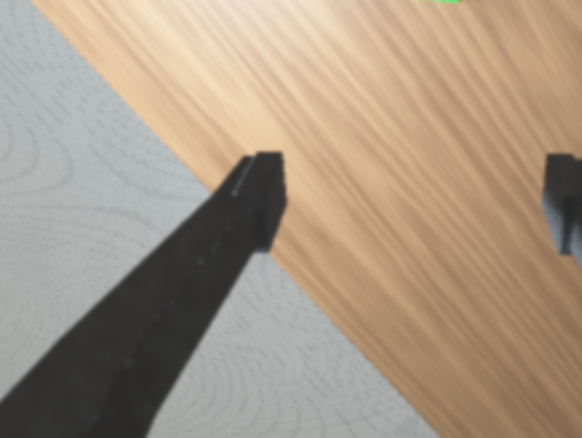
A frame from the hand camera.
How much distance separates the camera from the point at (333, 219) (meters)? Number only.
0.502

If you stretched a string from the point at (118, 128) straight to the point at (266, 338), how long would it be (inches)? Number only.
22.7

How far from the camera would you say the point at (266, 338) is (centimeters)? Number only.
152.5

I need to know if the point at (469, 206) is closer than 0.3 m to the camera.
Nope.

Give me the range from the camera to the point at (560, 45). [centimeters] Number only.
39.3

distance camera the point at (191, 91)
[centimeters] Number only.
46.4

